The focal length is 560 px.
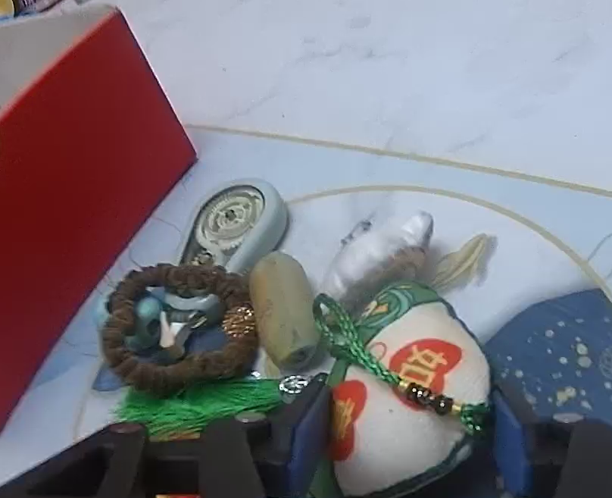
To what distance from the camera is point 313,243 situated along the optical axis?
268mm

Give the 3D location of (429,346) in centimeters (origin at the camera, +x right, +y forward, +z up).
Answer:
(3.1, 13.9, -2.5)

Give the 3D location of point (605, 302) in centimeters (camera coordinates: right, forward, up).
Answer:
(11.7, 19.9, -2.1)

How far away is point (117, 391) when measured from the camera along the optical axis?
24.9cm

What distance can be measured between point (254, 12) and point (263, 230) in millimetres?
280

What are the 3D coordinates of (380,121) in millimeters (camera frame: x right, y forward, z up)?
(41, 311, 72)

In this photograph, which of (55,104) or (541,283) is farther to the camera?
(55,104)

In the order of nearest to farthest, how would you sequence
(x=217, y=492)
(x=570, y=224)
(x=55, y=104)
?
(x=217, y=492), (x=570, y=224), (x=55, y=104)

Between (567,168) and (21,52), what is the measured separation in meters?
0.382

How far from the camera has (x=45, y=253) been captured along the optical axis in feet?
0.877

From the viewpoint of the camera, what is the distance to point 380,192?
27.5cm

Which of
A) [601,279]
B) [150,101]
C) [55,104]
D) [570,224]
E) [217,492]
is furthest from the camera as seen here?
[150,101]

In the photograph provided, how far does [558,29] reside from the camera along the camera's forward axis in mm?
323

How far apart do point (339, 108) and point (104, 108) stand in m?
0.137

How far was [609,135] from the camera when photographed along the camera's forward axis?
0.253m

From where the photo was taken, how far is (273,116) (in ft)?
1.136

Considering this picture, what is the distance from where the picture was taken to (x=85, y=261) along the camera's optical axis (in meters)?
0.290

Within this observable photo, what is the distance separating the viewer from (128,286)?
0.803ft

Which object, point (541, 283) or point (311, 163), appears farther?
point (311, 163)

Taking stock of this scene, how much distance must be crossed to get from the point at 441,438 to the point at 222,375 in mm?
117

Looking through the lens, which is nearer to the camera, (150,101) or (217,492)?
(217,492)

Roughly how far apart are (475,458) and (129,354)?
0.139 metres

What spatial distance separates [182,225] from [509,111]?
0.189 m
